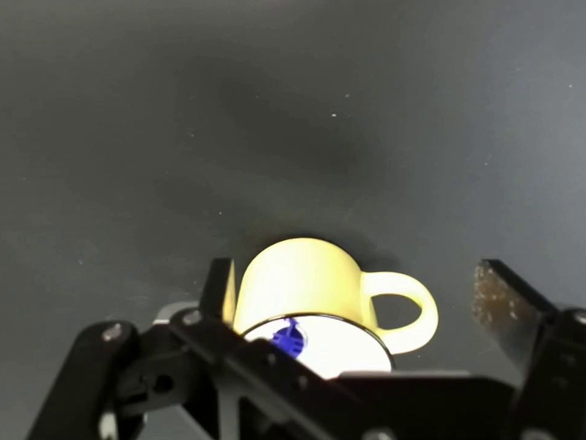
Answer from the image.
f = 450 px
So how far away from us is pixel column 133, row 293 in this picture? Roughly is fine.
~326 millimetres.
Not the pixel distance, the real one: how far is pixel column 66, row 146 from pixel column 247, row 56? Roughly is fine.
~126 millimetres.
How far away does pixel column 66, row 146 sit from the point where this was shot? Roughly is fine.
~271 millimetres.
